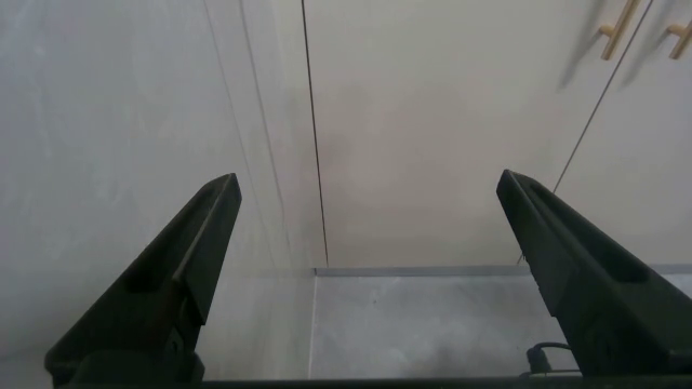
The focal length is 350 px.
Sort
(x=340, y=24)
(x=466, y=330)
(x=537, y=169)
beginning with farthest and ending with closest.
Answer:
1. (x=466, y=330)
2. (x=537, y=169)
3. (x=340, y=24)

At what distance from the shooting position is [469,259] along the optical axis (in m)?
0.691

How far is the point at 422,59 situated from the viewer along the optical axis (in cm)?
41.1

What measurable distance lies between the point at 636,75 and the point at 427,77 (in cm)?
26.9

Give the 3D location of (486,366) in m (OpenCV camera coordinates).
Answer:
(0.276, 0.332, 0.680)

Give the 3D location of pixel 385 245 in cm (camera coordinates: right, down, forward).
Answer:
(7.4, 8.9, 64.6)

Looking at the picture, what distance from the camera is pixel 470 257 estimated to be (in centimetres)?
68.5

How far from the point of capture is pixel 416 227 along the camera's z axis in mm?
616

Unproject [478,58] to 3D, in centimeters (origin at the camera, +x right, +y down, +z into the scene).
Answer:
(15.8, -16.5, 41.4)

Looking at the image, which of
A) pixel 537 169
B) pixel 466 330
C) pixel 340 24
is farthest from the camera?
pixel 466 330

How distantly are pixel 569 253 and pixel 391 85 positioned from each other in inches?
14.80

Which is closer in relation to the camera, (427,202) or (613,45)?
(613,45)

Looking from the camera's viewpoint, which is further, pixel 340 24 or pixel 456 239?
pixel 456 239

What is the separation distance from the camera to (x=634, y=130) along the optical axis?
0.495m

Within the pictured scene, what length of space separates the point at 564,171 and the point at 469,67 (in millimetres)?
256

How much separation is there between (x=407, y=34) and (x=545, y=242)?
352 millimetres

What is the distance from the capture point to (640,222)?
2.058 feet

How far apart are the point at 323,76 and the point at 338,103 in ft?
0.130

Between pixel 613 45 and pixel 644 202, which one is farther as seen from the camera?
pixel 644 202

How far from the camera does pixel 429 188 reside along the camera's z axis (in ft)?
1.812

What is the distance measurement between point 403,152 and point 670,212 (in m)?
0.514

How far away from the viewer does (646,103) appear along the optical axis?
1.530 feet

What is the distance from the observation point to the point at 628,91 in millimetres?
454
